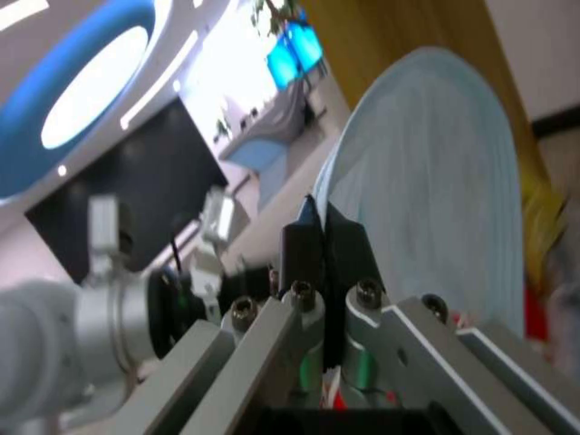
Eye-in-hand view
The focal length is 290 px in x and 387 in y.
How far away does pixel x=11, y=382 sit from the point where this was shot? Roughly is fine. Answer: Pixel x=11, y=382 sits about 7 inches away.
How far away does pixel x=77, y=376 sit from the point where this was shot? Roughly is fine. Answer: Pixel x=77, y=376 sits about 8 inches away.
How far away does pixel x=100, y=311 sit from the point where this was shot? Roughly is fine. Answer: Pixel x=100, y=311 sits about 9 inches away.
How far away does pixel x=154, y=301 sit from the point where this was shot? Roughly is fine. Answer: Pixel x=154, y=301 sits about 9 inches away.
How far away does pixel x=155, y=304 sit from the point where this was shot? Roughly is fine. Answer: Pixel x=155, y=304 sits about 9 inches away.
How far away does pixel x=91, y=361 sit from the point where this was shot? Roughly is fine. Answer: Pixel x=91, y=361 sits about 8 inches away.
